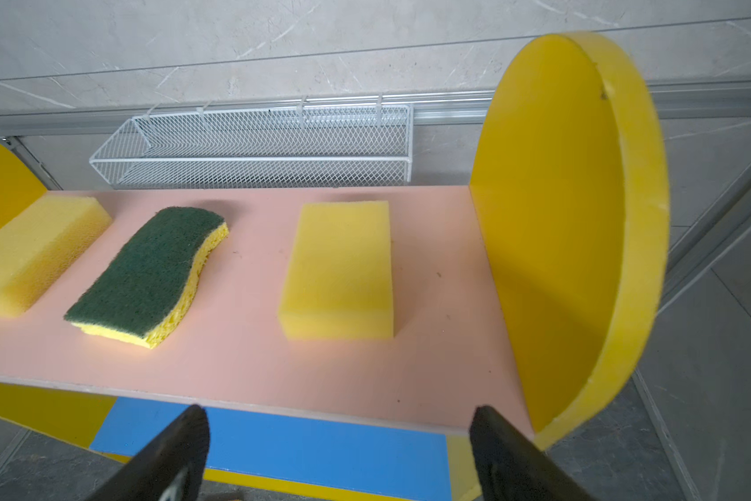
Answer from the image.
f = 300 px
Input: For the thick yellow sponge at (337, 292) to have a smaller x coordinate than the scourer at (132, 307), which way must the x-axis increase across the image: right or left?
Output: left
Input: In 'from the camera, the thick yellow sponge is on the ___ of the scourer', which option is correct, left or right?
Output: right
